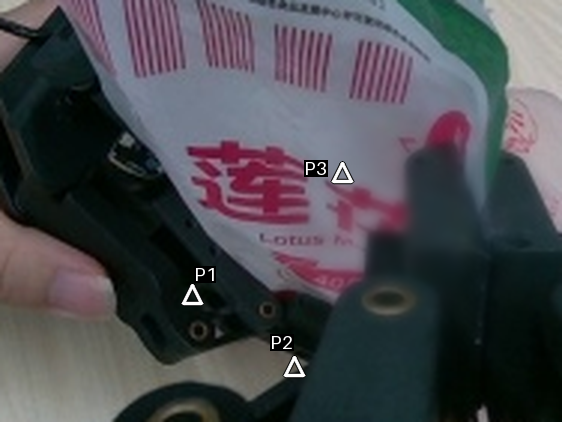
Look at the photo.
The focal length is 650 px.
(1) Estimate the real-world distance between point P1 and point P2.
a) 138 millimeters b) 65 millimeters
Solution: b)
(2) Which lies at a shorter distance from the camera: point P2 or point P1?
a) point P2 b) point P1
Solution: b)
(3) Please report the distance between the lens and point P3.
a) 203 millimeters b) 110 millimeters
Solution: b)
